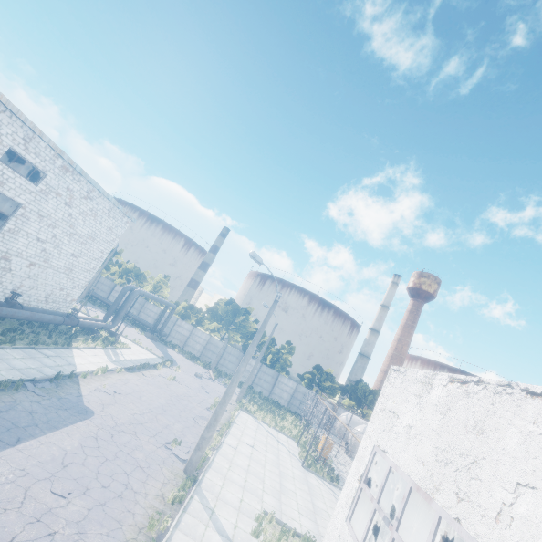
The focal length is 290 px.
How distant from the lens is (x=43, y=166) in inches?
759

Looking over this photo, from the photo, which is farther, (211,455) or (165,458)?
(211,455)

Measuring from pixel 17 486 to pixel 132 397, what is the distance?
9916 mm

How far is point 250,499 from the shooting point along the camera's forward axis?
13.4 meters

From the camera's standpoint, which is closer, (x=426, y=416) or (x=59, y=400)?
(x=426, y=416)

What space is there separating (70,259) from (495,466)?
96.5 ft

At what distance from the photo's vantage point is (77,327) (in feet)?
81.9

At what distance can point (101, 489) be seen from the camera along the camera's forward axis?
938 centimetres

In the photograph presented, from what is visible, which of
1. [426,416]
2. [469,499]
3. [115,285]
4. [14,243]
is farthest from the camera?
[115,285]

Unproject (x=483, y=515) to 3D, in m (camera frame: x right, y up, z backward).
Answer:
(3.65, -4.22, -5.08)

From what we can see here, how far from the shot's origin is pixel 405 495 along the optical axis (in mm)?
7305

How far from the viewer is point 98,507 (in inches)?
340

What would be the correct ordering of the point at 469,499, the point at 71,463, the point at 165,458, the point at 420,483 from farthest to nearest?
the point at 165,458 → the point at 71,463 → the point at 420,483 → the point at 469,499

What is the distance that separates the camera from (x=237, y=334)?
4445 cm

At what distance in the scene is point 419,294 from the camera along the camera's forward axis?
254 ft

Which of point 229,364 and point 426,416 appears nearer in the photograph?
point 426,416

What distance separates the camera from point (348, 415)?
34.4m

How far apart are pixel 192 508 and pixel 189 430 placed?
6.80 meters

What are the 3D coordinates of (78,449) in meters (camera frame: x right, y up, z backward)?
(-7.01, -6.49, -10.61)

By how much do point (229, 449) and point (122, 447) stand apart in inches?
291

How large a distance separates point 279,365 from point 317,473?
77.9ft

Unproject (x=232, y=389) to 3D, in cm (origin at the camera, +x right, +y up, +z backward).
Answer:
(-180, -550, -1359)

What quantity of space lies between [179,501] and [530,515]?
1068 centimetres
